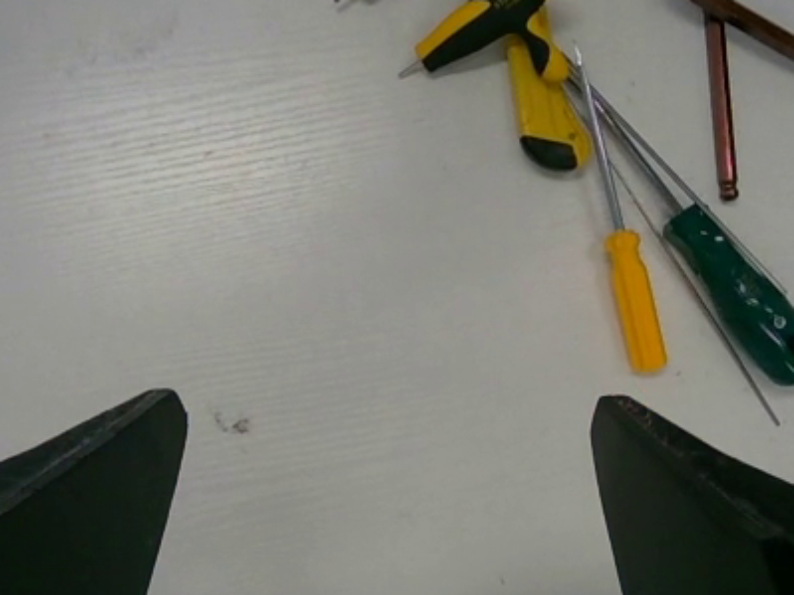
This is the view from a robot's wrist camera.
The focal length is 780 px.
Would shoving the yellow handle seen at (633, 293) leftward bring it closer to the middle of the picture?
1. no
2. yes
2.

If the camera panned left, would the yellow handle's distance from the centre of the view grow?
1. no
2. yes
2.

